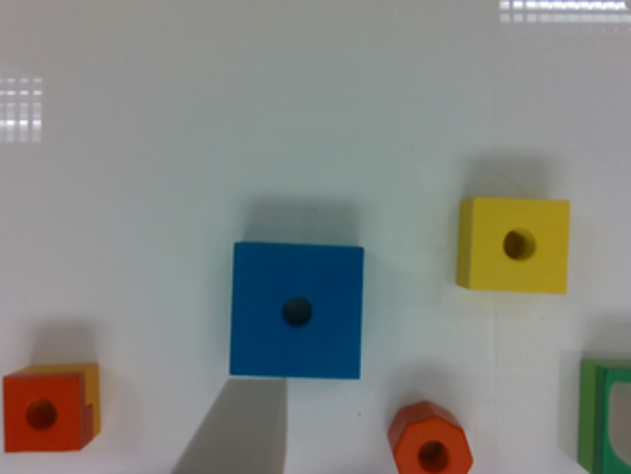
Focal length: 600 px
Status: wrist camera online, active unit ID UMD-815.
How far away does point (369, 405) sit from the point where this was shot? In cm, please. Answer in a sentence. It's about 34.7 centimetres away.
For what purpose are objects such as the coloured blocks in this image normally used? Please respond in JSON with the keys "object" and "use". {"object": "coloured blocks", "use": "play, such as building or stacking"}
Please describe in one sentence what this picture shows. The picture shows several colourful blocks, most of them with a round hole, resting on a glossy white surface.
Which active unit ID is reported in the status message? The active unit ID is UMD-815.
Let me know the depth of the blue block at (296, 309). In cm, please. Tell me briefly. 33.3 centimetres or so.
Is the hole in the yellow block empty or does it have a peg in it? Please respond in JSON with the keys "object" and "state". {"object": "hole in the yellow block", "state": "empty"}
